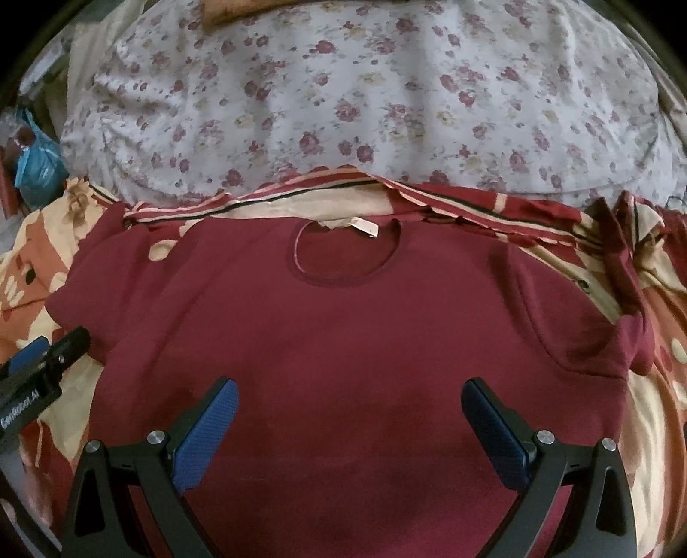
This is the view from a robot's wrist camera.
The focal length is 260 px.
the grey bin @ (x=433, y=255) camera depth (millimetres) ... grey bin not visible
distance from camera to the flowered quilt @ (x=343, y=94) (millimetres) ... 243
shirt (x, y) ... (x=343, y=335)
